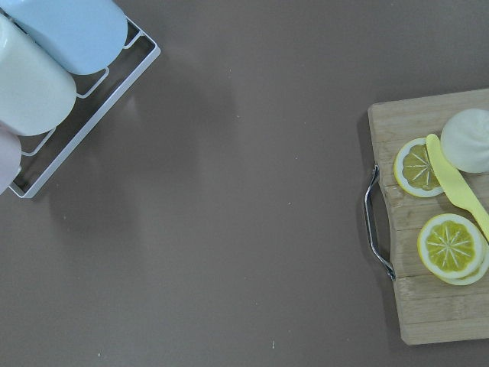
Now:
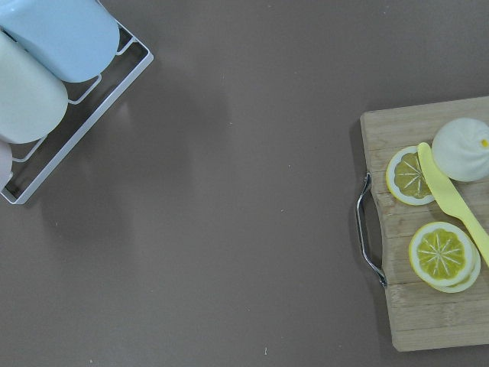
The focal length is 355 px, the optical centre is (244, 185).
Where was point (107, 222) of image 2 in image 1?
[114, 216]
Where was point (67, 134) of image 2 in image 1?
[75, 129]
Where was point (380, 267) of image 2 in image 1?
[388, 260]
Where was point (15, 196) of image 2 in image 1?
[23, 190]
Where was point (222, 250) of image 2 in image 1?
[229, 243]
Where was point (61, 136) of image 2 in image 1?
[69, 130]
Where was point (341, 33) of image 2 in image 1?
[348, 25]
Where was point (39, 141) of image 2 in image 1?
[47, 134]
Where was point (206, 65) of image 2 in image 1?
[213, 58]
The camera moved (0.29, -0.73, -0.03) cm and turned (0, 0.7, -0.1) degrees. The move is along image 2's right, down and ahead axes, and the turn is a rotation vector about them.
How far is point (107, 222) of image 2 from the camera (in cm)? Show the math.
Same point in image 1: (114, 216)
Lens distortion: small
With the camera's turn undone = (114, 216) rotated by (0, -0.7, 0.1) degrees = (109, 216)
Disparity in y = 216 - 222 = -6 px, too small to triangulate
Depth by eye ~ 38.7 cm
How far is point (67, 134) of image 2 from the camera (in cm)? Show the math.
Same point in image 1: (75, 129)
Lens distortion: small
With the camera's turn undone = (75, 129) rotated by (0, -0.7, 0.1) degrees = (70, 128)
Disparity in y = 128 - 134 = -6 px, too small to triangulate
Depth by eye ~ 39.8 cm
